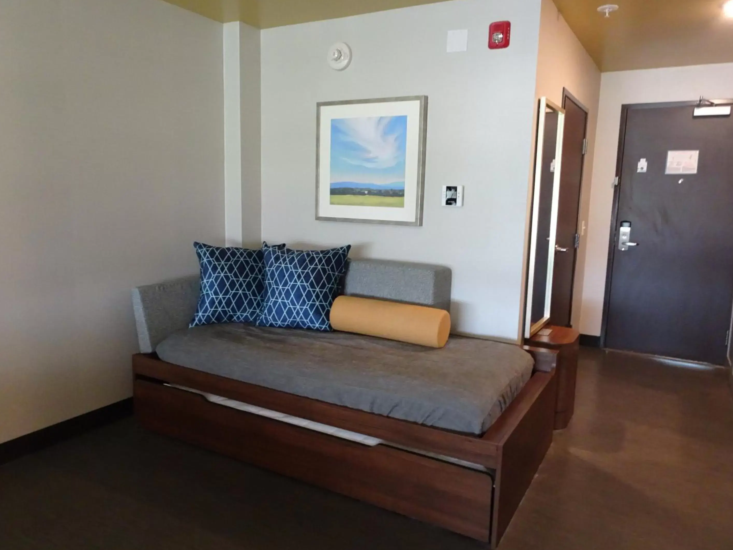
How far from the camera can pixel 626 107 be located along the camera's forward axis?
443 cm

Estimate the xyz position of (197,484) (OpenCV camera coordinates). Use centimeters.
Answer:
(-75, 93, 241)

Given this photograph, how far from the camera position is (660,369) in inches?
165

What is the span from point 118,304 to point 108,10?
1.56 metres

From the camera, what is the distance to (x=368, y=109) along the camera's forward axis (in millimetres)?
3277

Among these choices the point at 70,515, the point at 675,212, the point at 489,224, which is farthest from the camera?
the point at 675,212

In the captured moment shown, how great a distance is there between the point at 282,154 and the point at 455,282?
1.47 meters

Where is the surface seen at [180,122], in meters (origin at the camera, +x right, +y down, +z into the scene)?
(-1.13, -0.92, 3.28)

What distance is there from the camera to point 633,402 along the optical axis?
11.5 feet

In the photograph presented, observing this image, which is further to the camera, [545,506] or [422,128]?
[422,128]

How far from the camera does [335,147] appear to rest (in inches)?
135

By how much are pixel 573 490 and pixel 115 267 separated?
258cm

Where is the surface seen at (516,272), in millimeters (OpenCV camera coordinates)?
(817, -12, 2947)

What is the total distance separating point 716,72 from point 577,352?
2664 millimetres

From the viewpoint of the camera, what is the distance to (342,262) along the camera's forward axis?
308 centimetres

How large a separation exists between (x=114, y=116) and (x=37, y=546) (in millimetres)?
2061

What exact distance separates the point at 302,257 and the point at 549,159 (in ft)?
5.33

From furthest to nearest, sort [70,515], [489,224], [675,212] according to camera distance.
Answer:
[675,212]
[489,224]
[70,515]

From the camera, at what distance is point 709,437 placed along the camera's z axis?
119 inches

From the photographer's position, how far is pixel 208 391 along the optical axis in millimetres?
2635

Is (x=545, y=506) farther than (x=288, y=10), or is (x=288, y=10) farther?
(x=288, y=10)

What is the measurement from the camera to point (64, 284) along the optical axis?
8.99 feet

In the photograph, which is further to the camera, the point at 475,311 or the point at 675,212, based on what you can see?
the point at 675,212
